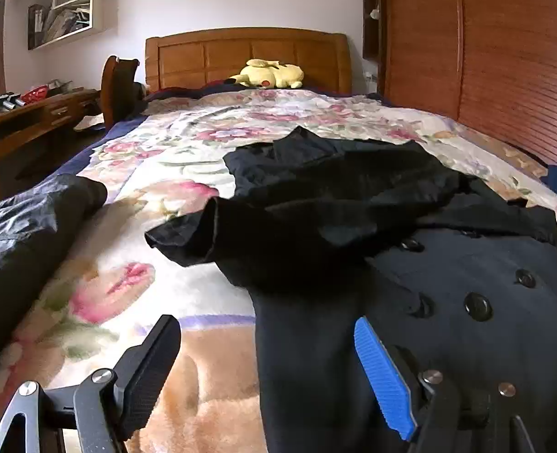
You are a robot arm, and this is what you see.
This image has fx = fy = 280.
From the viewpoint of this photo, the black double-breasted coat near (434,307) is 162 mm away.
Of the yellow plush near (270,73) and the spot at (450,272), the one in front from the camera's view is the spot at (450,272).
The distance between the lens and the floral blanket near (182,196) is 378 mm.
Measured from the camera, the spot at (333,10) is 1644 mm away.
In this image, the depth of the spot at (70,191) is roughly 275 mm.
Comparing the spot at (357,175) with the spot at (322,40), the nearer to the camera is the spot at (357,175).
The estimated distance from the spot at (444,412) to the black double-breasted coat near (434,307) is 128 mm.
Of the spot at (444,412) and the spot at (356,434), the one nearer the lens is the spot at (444,412).
